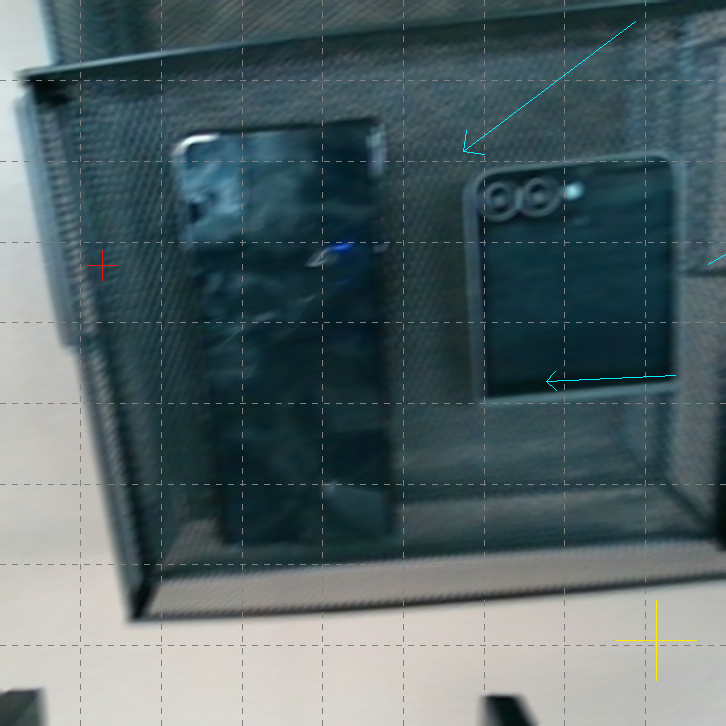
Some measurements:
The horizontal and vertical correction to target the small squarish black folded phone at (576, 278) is 10.2 cm to the right and 10.5 cm up.
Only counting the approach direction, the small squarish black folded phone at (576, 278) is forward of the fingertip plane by 10.7 cm.
